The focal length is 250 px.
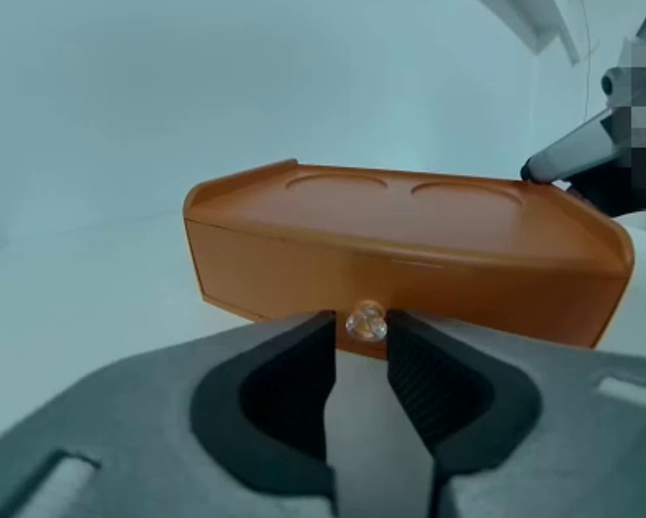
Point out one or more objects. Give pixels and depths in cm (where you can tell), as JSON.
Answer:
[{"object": "small clear knob", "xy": [368, 323]}, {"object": "box", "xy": [397, 249], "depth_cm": 10.4}]

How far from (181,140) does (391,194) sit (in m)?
0.316

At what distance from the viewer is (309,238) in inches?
4.62

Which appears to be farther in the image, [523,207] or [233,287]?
[233,287]

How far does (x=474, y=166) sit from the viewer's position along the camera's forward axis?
2.265 ft

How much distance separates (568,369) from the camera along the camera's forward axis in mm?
47

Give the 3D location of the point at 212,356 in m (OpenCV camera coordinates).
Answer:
(-0.032, 0.029, 0.072)

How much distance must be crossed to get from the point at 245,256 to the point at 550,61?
1590 millimetres

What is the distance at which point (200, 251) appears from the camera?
15.9 centimetres

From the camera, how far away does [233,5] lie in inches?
9.05

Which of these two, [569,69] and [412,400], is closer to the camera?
[412,400]

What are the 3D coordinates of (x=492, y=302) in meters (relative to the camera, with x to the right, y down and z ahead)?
(0.075, 0.023, 0.099)

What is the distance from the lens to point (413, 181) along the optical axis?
158mm

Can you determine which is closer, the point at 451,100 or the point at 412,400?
the point at 412,400

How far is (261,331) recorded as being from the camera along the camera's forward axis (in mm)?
88

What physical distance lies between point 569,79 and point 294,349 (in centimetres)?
186.4

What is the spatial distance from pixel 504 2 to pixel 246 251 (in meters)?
1.141

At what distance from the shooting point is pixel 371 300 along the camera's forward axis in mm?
118
